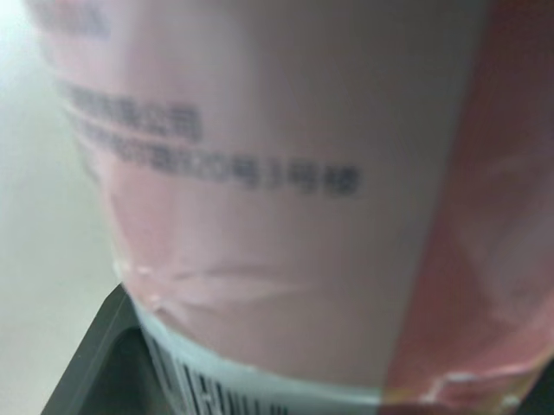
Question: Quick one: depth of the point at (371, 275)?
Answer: around 3.0 inches

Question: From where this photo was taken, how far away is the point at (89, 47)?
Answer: around 3.4 inches

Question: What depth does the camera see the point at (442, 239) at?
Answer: around 3.3 inches

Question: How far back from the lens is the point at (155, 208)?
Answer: around 3.1 inches

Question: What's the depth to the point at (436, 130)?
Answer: around 3.1 inches

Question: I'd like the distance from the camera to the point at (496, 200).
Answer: around 3.4 inches

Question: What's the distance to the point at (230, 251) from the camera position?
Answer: around 3.0 inches

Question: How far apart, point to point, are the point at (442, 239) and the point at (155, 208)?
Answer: around 2.8 inches

